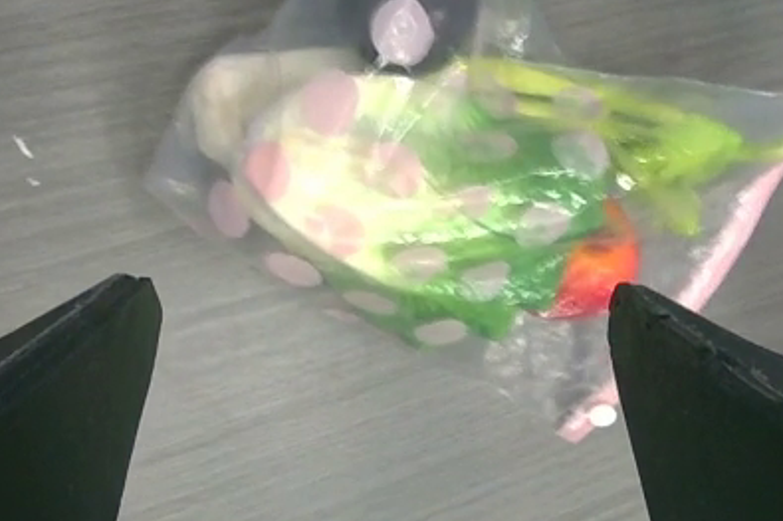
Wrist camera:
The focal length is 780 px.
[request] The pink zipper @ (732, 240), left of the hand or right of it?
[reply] Right!
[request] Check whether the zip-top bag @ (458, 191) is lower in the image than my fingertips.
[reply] Nope.
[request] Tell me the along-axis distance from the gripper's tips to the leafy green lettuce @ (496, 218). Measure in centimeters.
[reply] I'd say 12.7cm.
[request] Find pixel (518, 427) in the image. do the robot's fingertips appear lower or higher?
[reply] In the image, the robot's fingertips appear higher than pixel (518, 427).
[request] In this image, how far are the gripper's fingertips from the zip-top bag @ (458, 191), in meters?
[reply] About 0.183m straight-line.
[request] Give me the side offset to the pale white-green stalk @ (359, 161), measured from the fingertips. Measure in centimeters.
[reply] It's 1.1cm left.
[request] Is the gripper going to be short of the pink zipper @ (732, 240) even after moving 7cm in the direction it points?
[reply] Yep
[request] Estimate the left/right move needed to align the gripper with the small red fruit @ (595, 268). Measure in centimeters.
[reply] 10.7cm right, approximately.
